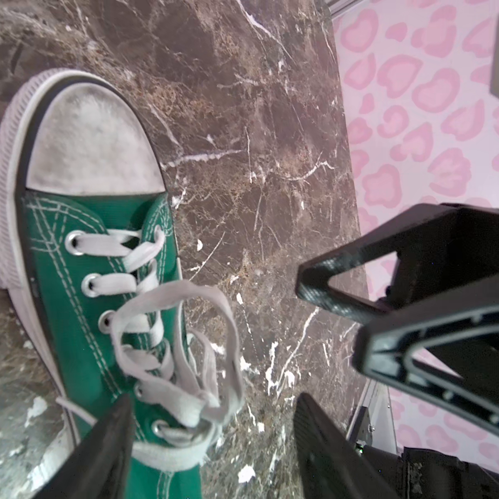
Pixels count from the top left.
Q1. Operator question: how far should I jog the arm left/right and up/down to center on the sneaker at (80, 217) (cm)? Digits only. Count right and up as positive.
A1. [-5.3, 4.7]

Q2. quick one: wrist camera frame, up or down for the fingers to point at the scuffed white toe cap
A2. up

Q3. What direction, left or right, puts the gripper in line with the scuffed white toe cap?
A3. left

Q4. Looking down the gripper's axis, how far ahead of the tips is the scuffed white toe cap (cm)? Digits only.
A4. 6.5

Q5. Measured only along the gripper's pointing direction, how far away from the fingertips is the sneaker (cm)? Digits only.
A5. 4.7

